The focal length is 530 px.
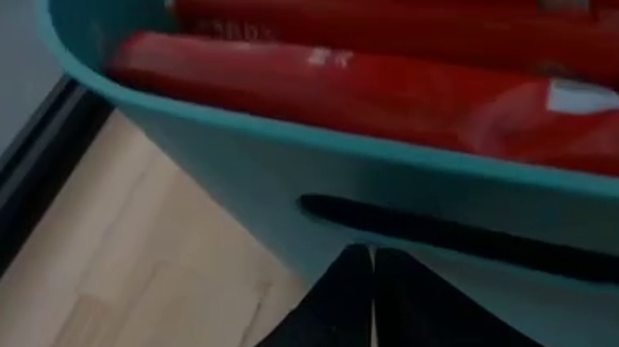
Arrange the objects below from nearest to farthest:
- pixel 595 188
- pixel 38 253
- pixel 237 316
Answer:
pixel 595 188 < pixel 237 316 < pixel 38 253

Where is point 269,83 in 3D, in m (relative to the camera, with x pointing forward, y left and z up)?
(0.094, 0.007, 0.016)

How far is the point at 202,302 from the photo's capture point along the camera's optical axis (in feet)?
0.63

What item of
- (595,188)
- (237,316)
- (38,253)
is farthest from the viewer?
(38,253)

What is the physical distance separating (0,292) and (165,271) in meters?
0.07

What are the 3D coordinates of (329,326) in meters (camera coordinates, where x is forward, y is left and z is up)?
(0.070, -0.003, -0.020)

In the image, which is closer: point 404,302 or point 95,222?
point 404,302

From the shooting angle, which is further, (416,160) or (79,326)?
(79,326)

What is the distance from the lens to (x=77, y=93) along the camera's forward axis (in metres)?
0.25

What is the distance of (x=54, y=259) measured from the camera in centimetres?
21.7

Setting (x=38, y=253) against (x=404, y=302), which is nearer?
(x=404, y=302)

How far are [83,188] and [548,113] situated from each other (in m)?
0.21

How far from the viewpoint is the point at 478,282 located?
0.11m

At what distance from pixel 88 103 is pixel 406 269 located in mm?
207

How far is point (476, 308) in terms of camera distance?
0.08 metres

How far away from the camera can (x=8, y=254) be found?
220 millimetres

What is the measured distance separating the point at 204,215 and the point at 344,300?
0.470 ft

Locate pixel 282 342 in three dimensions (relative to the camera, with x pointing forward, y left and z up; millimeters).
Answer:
(66, 3, -21)

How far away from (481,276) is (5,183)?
200 mm

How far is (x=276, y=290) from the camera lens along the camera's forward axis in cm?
18.9

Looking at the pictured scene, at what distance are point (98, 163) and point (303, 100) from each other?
0.580 feet

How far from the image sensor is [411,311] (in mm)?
76

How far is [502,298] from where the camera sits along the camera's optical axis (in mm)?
121
